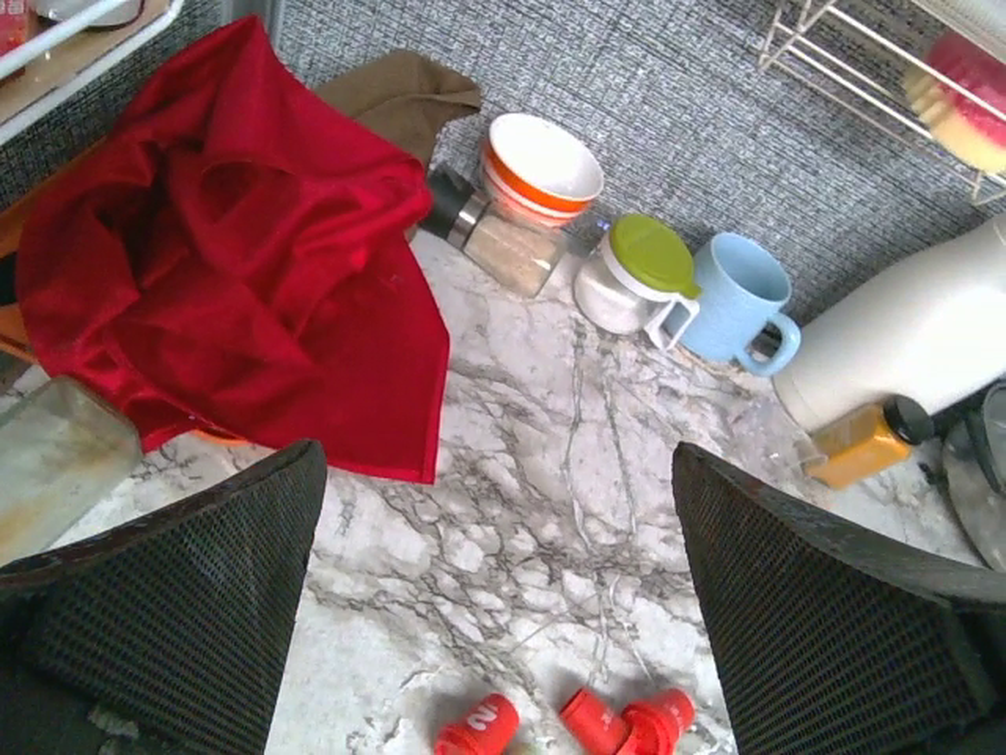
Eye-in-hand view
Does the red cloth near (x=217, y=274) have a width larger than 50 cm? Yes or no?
no
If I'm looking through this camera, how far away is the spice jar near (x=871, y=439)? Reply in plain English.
The depth of the spice jar near (x=871, y=439) is 53.2 cm.
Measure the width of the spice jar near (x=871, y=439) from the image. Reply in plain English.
From the image, the width of the spice jar near (x=871, y=439) is estimated at 5.5 cm.
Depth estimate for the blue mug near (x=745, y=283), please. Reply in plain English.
In this image, the depth of the blue mug near (x=745, y=283) is roughly 59.3 cm.
